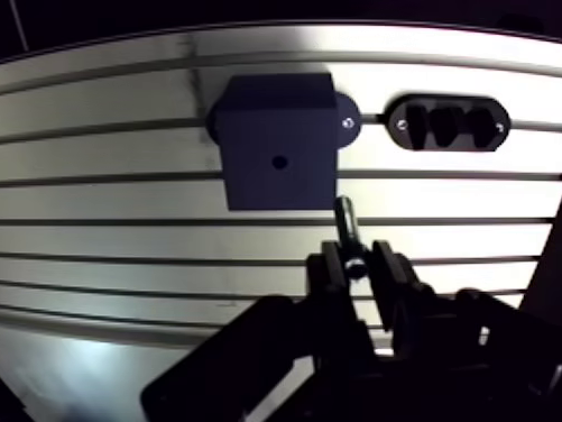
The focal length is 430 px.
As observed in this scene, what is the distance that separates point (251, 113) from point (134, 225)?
0.206m

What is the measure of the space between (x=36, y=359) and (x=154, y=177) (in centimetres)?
41.4

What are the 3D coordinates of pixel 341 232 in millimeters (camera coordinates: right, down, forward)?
(27, 10, 191)

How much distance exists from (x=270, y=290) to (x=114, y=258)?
6.68 inches

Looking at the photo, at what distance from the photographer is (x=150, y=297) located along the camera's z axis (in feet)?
1.513

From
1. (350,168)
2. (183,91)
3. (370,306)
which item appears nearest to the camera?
(183,91)

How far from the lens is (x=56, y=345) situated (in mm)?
524

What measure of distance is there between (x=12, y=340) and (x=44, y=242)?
0.240 metres

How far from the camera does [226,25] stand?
11.65 inches

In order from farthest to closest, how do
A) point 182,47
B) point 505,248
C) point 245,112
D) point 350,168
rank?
point 505,248
point 350,168
point 182,47
point 245,112

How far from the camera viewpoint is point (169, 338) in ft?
1.630

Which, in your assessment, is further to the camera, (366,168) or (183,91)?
(366,168)

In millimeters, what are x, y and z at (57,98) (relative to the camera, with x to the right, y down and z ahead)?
(-191, -97, 324)

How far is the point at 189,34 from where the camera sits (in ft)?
0.956

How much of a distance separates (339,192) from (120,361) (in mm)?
381

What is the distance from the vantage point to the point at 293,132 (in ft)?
0.853

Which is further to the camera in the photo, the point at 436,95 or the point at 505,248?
the point at 505,248

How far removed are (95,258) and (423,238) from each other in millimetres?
340

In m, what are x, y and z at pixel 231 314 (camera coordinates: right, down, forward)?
(-0.055, 0.115, 0.469)

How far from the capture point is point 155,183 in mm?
371

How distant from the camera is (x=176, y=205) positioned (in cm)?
38.4

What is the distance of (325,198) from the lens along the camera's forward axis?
286 millimetres

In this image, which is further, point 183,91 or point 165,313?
point 165,313
